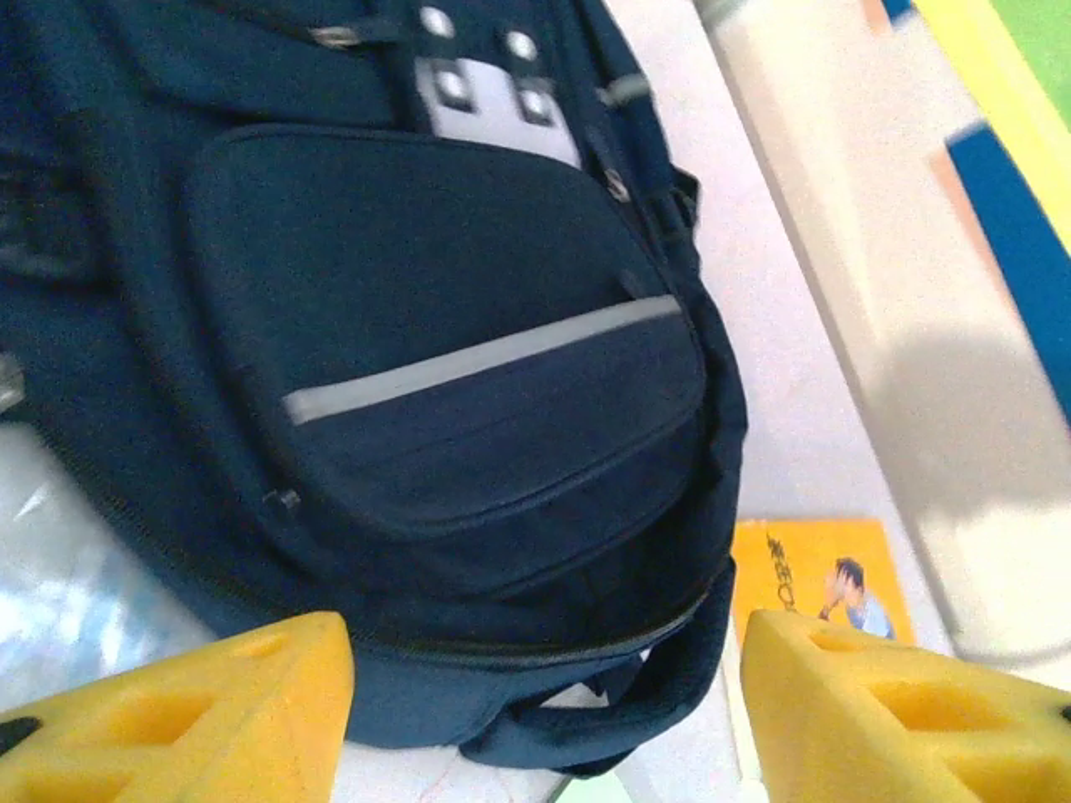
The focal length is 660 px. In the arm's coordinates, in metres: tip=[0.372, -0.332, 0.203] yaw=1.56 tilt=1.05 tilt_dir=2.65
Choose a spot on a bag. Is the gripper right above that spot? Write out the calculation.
Bag: at (362, 333)
Going straight down, the gripper lands at: (302, 669)
Offset right in the picture ~ 0.008 m
Offset up in the picture ~ 0.103 m
Picture right, in the arm's axes = (cos(yaw), sin(yaw)) = (cos(1.56), sin(1.56)) = (0.011, 1.000)
Picture up, in the arm's axes = (-sin(yaw), cos(yaw)) = (-1.000, 0.011)
Move = offset right * picture right + offset up * picture up = 0.008 * (0.011, 1.000) + 0.103 * (-1.000, 0.011) = (-0.103, 0.009) m
Target = tip + move = (0.372, -0.332) + (-0.103, 0.009) = (0.269, -0.323) m
Length of the move = sqrt((-0.103)**2 + 0.009**2) = 0.103 m
Lined up (within 0.02 m)? 0.103 >= 0.02, so no
